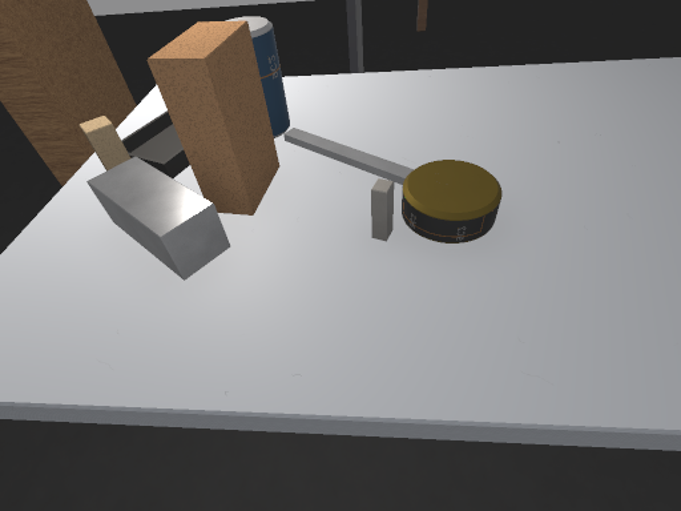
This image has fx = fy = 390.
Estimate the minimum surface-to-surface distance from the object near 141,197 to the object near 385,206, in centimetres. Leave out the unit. 12.9
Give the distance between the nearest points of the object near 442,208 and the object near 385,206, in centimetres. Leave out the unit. 1.2
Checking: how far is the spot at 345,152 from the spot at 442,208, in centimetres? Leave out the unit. 16.0
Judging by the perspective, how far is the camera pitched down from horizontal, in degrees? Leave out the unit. 46
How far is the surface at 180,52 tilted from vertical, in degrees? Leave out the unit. 89
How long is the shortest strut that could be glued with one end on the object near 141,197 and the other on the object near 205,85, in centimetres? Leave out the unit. 1.9
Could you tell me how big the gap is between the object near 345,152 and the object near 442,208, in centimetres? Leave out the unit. 1.0
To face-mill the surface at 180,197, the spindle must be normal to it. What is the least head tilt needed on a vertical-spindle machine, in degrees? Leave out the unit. 0
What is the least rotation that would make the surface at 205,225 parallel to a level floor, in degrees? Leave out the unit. 90
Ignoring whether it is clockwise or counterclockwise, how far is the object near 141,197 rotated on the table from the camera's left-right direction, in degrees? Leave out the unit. 40
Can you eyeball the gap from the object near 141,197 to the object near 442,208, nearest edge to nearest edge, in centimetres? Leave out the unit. 16.1
